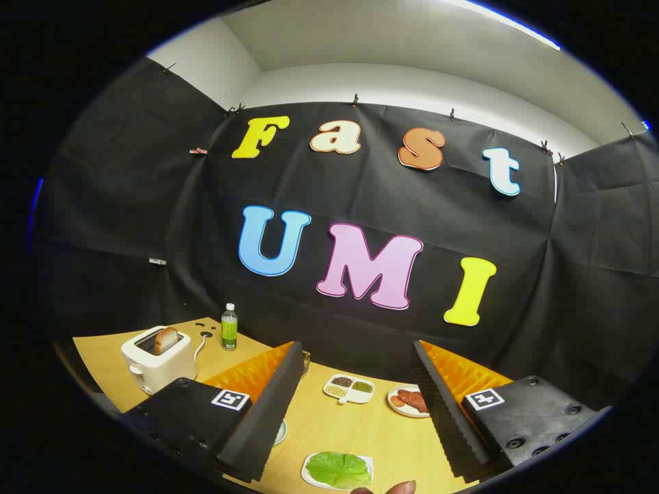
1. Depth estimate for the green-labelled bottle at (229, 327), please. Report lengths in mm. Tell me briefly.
Depth: 704 millimeters.
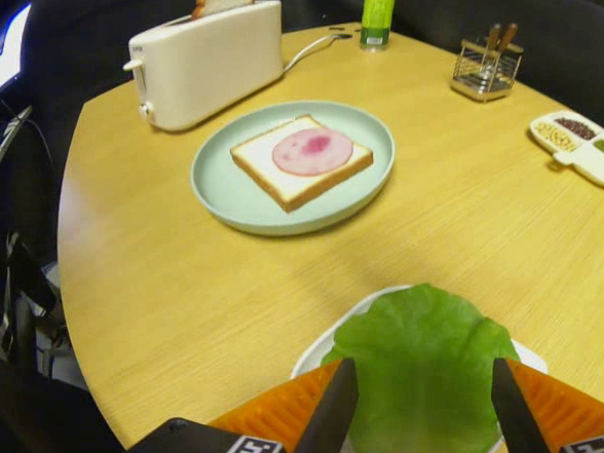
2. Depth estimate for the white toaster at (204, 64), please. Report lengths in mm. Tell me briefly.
Depth: 368 millimeters.
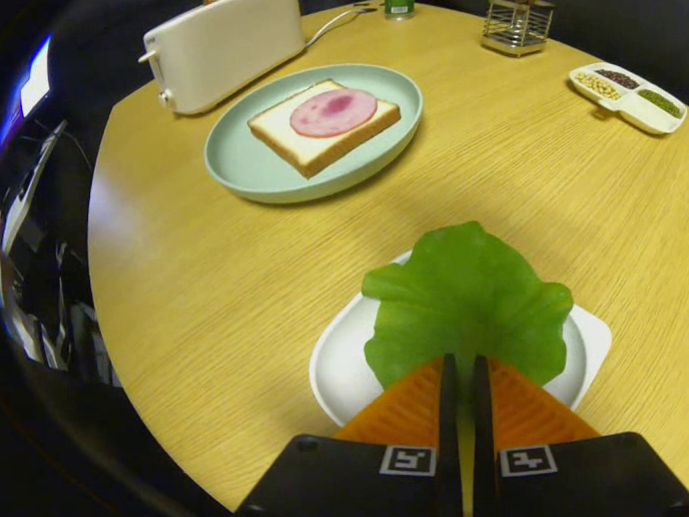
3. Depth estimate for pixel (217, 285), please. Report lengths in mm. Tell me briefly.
Depth: 225 millimeters.
